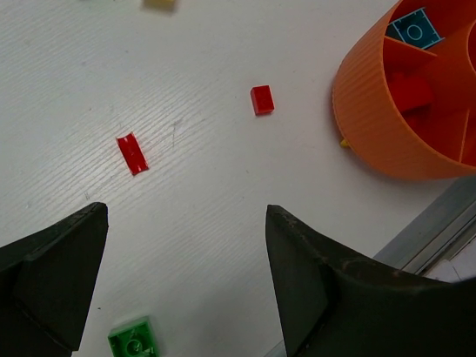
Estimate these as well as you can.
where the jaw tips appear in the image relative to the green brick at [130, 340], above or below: above
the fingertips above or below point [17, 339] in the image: above
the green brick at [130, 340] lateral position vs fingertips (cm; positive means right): -4.5
